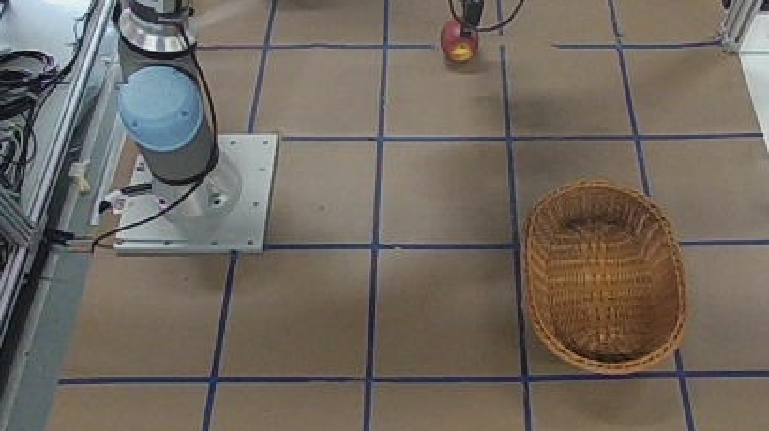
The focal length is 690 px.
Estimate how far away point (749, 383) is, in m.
1.051
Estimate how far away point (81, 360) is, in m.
1.076
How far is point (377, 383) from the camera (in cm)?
105.6
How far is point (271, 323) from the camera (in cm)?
111.3
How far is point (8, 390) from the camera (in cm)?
190.9
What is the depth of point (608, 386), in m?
1.052
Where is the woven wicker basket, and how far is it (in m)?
(606, 263), 1.139 m
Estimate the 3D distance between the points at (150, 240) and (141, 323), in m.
0.149
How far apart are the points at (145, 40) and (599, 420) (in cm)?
89.8
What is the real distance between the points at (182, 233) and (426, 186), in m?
0.428
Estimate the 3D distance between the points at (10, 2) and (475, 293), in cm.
229.5
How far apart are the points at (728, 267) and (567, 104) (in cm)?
43.9
